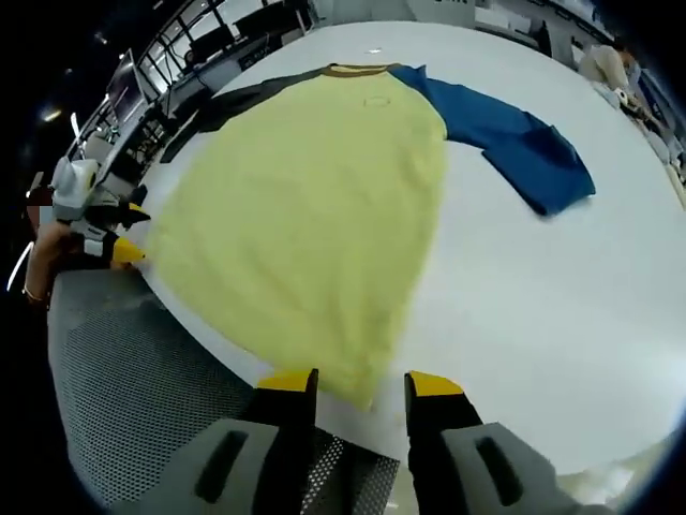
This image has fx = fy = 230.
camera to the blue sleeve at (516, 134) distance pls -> 16.7 centimeters
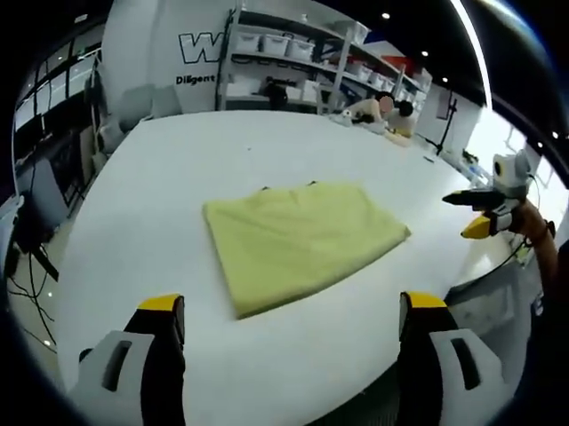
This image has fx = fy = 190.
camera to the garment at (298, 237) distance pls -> 29.8 centimeters
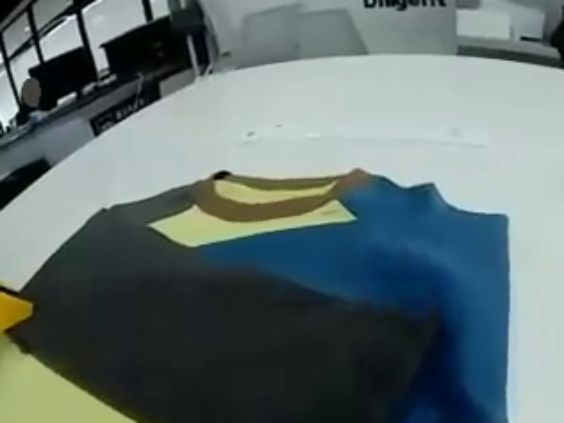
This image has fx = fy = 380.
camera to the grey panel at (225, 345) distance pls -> 15.9 centimeters
